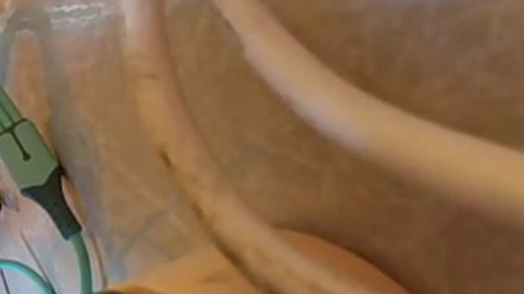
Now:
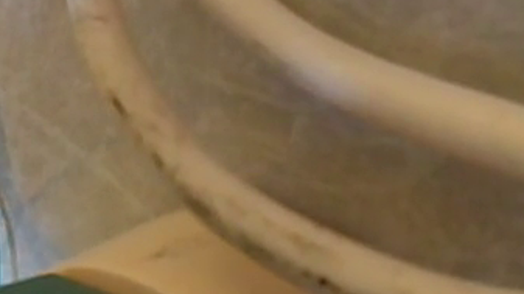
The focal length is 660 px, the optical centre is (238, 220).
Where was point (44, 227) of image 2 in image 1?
[130, 265]
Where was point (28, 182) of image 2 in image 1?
[116, 223]
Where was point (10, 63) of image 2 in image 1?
[96, 113]
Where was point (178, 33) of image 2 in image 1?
[227, 95]
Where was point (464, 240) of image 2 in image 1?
out of view
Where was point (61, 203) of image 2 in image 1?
[142, 243]
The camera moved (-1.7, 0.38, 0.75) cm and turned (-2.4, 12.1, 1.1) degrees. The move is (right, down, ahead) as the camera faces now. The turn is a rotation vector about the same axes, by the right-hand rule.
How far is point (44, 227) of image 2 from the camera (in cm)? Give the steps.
Same point in image 1: (130, 265)
Lens distortion: too large to triangulate
Depth by eye ~ 15.6 cm
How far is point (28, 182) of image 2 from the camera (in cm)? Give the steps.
Same point in image 1: (116, 223)
Lens distortion: too large to triangulate
Depth by eye ~ 15.5 cm
